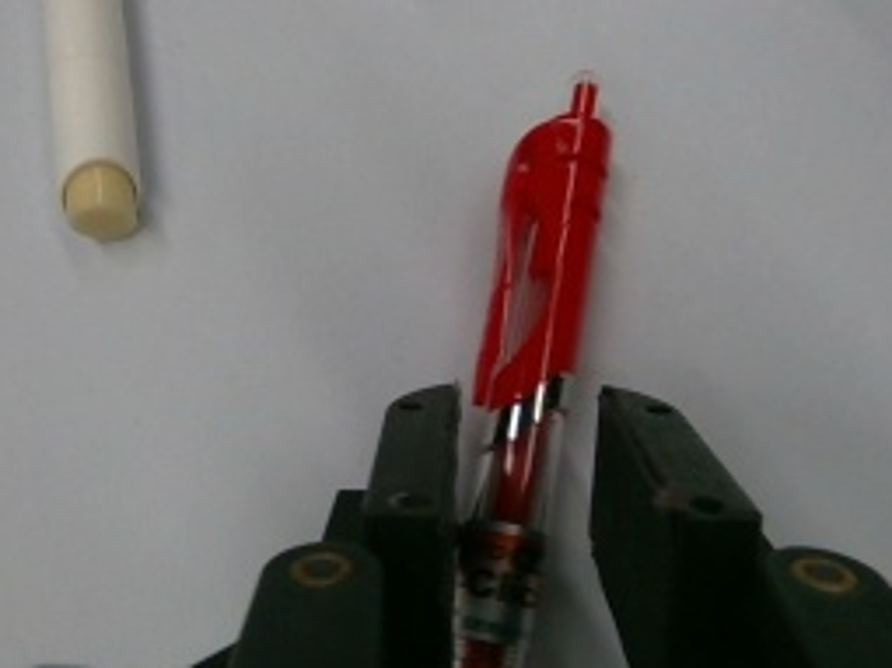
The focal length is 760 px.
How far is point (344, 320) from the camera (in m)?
0.123
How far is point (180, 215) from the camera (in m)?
0.129
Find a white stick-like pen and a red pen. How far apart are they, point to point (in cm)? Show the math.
White stick-like pen: at (99, 176), depth ≈ 12.0 cm
Red pen: at (557, 162), depth ≈ 12.0 cm
Offset in the image plane ≈ 7.3 cm
Depth offset = 12.0 − 12.0 = 0.0 cm
Straight-line distance = √(offset in the image plane² + depth offset²) = √(7.3² + 0.0²) = 7.3 cm
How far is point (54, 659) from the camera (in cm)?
10.7
